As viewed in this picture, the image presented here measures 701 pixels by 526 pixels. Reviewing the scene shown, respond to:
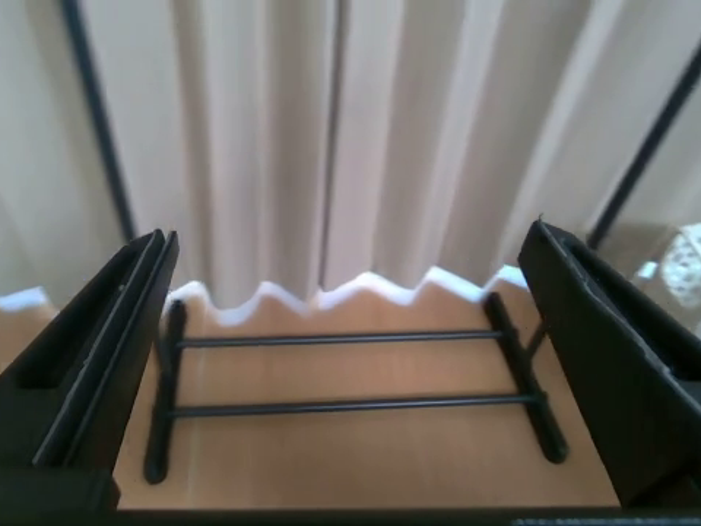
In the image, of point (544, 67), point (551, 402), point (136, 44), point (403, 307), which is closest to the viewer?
point (136, 44)

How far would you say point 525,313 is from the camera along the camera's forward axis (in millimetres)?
1234

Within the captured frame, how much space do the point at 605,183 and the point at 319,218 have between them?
2.051 ft

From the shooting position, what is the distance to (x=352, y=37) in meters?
0.757

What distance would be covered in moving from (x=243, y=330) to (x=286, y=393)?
19.8cm

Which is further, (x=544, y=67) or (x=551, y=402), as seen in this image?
(x=551, y=402)

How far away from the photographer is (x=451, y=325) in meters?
1.180

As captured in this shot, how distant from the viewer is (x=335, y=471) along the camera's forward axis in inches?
35.15

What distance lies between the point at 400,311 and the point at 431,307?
8.1 centimetres

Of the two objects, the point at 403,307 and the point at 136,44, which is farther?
the point at 403,307

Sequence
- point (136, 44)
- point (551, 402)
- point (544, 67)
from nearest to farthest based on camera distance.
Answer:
1. point (136, 44)
2. point (544, 67)
3. point (551, 402)

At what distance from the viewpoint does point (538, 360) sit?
3.681ft

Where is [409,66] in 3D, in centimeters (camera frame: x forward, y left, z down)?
(85.9, -10.3, -34.8)

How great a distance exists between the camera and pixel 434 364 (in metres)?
1.088

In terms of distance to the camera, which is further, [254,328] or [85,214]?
[254,328]

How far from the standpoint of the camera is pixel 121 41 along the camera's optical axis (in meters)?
0.724

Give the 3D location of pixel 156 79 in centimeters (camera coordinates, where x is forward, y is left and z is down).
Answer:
(77.8, 32.3, -30.7)

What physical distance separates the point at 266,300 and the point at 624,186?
2.573 feet

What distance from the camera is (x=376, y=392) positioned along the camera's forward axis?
102.3 centimetres

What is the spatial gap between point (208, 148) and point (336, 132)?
0.232 meters

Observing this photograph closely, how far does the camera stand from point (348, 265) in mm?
1159

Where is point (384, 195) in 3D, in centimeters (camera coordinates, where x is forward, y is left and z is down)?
(105.7, -7.3, -14.9)

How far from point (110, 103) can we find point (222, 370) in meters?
0.574
